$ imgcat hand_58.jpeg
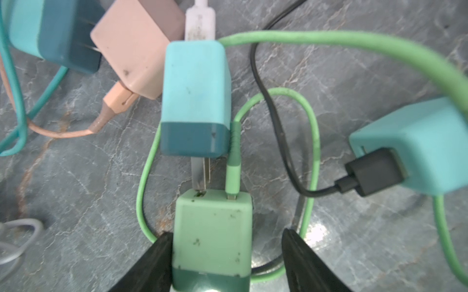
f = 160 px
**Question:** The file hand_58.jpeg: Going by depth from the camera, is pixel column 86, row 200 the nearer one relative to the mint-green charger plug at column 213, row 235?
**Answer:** no

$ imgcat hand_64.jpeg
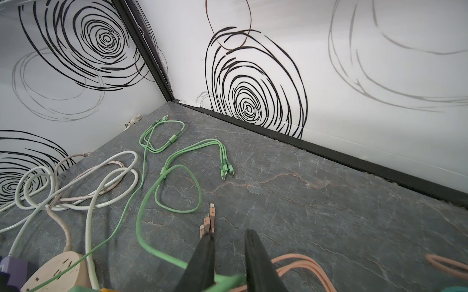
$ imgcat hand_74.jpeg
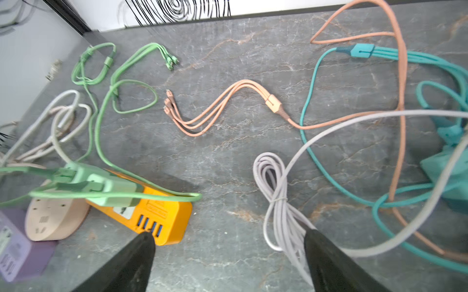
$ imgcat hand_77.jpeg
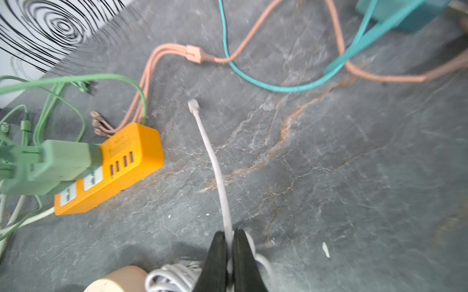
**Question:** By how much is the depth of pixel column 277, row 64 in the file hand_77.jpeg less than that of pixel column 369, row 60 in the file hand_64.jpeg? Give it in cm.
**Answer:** 5.5 centimeters

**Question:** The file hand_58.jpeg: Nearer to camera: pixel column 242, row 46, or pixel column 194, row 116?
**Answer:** pixel column 194, row 116

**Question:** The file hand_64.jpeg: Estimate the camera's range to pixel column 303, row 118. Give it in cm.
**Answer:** 32.9 centimeters

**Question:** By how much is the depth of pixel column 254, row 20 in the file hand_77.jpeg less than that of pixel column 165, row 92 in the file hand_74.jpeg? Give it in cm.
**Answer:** 14.0 centimeters

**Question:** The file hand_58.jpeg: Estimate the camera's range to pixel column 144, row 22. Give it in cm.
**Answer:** 8.1 centimeters

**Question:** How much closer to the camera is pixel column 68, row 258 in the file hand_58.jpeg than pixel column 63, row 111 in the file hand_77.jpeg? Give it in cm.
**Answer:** 19.7 centimeters

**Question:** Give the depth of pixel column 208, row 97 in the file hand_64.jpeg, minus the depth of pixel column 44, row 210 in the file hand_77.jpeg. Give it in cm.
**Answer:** 26.1 centimeters

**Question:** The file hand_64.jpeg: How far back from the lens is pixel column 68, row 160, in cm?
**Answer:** 55.7 centimeters

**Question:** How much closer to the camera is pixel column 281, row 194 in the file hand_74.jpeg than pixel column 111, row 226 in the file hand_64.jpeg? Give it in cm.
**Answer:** 14.1 centimeters

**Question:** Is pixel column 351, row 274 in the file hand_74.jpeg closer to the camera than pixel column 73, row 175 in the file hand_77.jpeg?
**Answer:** yes

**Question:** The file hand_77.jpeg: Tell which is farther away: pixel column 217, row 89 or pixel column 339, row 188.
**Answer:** pixel column 217, row 89

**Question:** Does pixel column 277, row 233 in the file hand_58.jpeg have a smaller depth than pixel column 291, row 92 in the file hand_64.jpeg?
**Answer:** yes

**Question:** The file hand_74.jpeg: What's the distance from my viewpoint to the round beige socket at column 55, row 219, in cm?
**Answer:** 24.2 centimeters

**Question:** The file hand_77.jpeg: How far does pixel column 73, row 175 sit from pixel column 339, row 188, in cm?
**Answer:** 25.5 centimeters

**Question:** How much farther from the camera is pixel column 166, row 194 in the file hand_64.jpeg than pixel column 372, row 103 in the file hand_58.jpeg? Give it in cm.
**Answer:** 23.0 centimeters

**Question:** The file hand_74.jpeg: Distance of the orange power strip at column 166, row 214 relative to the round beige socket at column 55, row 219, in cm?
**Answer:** 19.4 centimeters

